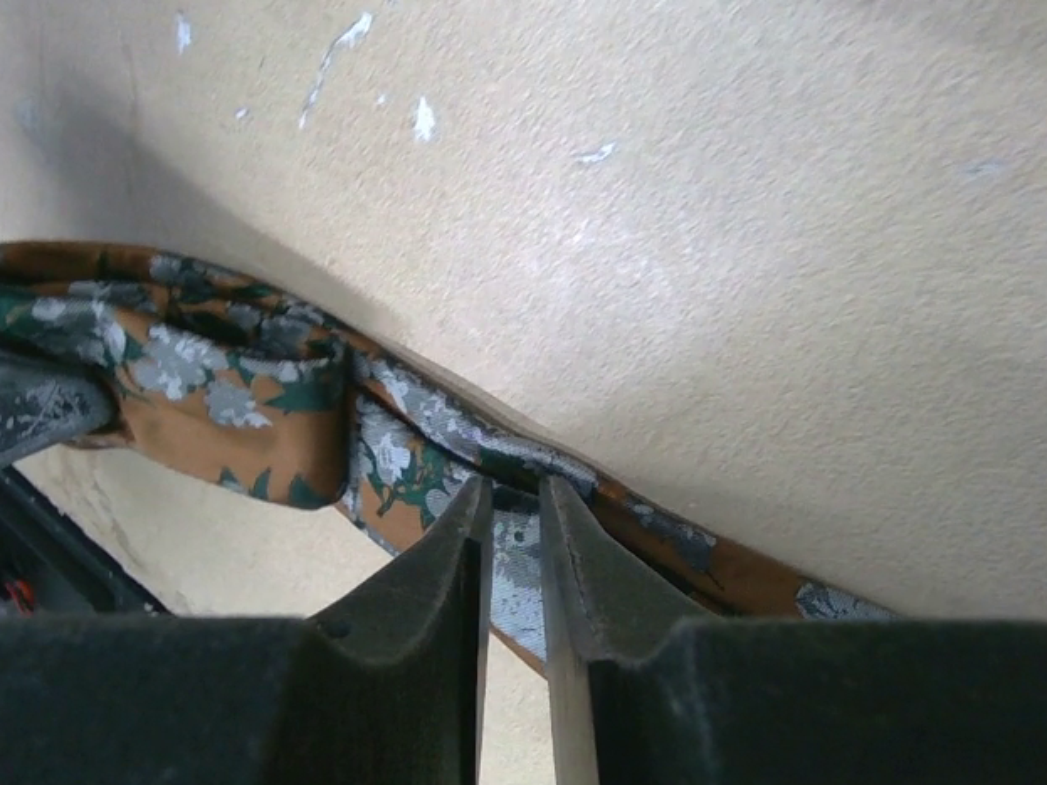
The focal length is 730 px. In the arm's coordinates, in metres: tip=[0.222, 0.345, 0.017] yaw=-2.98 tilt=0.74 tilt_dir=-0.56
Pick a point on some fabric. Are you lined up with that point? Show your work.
Fabric: at (276, 407)
Going straight down, the gripper lands at: (519, 487)
Error right in the picture ≈ -0.049 m
Error up in the picture ≈ 0.013 m
Picture right, in the arm's axes = (cos(yaw), sin(yaw)) = (cos(-2.98), sin(-2.98)) = (-0.987, -0.161)
Picture up, in the arm's axes = (-sin(yaw), cos(yaw)) = (0.161, -0.987)
Move = error right · picture right + error up · picture up = -0.049 · (-0.987, -0.161) + 0.013 · (0.161, -0.987) = (0.050, -0.005) m
Goal = tip + move = (0.222, 0.345) + (0.050, -0.005) = (0.272, 0.340) m
Length of the move = √(0.050² + (-0.005)²) = 0.050 m
Lined up (within 0.02 m)? 0.050 ≥ 0.02, so no
